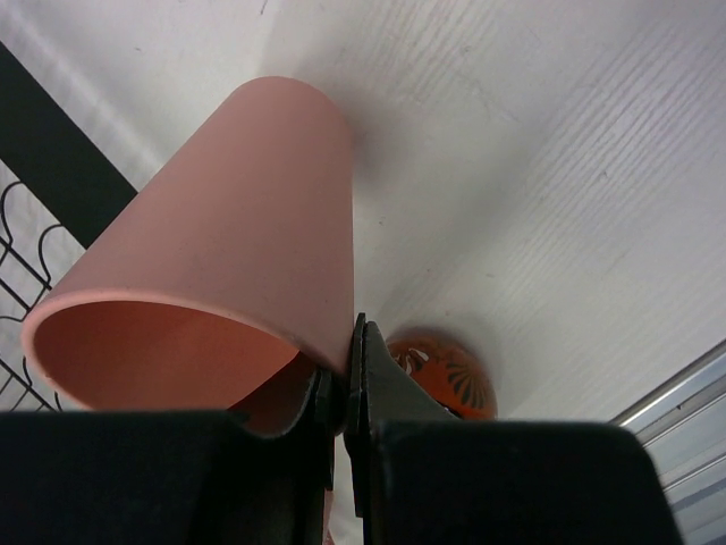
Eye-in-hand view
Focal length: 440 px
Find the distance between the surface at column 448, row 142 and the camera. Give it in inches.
That's 8.3 in.
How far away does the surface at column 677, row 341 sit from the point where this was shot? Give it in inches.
8.6 in.
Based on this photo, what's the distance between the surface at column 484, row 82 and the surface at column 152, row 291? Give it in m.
Best guess: 0.168 m.
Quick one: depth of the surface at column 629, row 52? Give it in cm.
Around 17.5 cm.
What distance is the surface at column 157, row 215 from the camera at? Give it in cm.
It's roughly 11.1 cm from the lens.
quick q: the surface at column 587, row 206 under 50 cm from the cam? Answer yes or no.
Yes
